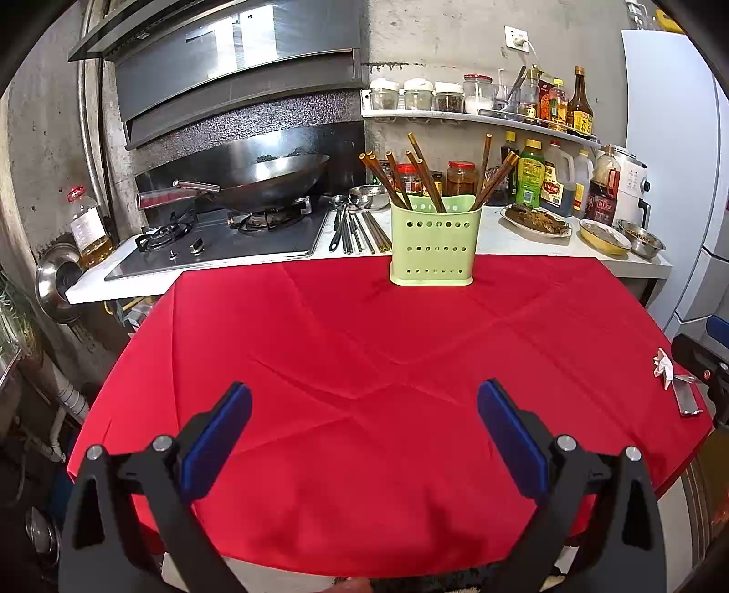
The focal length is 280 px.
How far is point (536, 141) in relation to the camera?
66.6 centimetres

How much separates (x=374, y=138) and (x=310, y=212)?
327 mm

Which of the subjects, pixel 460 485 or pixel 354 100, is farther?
pixel 354 100

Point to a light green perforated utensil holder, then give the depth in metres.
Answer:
(433, 241), 0.409 metres

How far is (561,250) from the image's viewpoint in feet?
1.806

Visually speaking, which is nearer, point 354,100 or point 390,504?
point 390,504

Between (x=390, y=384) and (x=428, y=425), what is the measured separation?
0.217ft

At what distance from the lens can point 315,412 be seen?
0.932ft

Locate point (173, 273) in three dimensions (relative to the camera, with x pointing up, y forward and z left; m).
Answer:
(0.082, 0.563, 0.461)

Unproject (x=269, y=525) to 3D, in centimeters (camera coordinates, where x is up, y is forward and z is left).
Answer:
(-19.4, 18.4, 8.5)

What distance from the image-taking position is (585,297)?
402 mm

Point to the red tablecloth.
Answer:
[364, 365]

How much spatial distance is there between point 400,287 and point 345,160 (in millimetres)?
574

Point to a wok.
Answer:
(269, 178)

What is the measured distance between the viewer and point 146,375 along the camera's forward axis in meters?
0.319

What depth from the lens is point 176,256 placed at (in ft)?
2.034

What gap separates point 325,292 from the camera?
453mm

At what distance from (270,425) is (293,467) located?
56 mm

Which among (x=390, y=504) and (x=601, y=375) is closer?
(x=390, y=504)

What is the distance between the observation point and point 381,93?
1.958ft

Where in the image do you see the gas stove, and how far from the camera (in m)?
(218,241), 0.651 m
